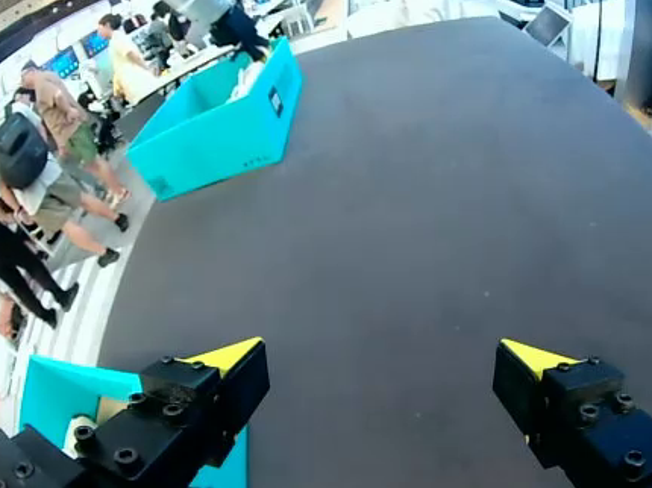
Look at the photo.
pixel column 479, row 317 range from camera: 27 cm
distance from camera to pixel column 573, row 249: 27 cm
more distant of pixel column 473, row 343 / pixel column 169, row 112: pixel column 169, row 112
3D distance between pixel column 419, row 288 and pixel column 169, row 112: 69 cm
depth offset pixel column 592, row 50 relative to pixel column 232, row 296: 76 cm
